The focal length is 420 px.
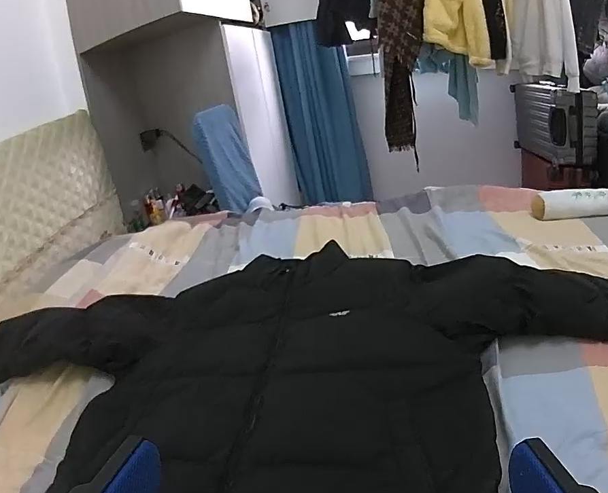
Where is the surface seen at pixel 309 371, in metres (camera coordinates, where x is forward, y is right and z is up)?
(0.542, 0.007, -0.167)

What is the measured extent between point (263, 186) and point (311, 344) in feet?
4.498

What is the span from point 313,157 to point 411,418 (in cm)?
209.1

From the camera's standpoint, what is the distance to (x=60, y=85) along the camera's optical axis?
1299 millimetres

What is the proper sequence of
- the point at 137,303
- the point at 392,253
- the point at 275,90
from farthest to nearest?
1. the point at 275,90
2. the point at 392,253
3. the point at 137,303

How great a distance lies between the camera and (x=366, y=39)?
2160 mm

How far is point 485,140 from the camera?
7.608ft

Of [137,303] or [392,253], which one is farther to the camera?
[392,253]

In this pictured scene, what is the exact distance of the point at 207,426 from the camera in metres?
0.472

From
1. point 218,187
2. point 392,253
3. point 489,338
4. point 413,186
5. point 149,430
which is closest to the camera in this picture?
point 149,430

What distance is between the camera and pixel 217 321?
0.724 m

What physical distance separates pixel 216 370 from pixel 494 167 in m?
2.320

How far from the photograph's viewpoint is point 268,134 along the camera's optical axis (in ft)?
6.515

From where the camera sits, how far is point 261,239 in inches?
42.25

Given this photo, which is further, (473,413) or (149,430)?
(149,430)

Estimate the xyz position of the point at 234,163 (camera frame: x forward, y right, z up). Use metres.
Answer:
(1.540, -0.261, 0.317)

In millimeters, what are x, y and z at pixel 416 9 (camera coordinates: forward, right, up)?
(1258, 369, 850)

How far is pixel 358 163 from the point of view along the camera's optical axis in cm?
243.4

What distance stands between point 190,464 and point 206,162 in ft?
3.660

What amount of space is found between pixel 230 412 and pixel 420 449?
0.241 metres

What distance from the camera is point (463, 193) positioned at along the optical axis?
112.2cm

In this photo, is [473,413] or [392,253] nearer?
[473,413]

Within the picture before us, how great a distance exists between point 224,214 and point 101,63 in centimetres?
82.9
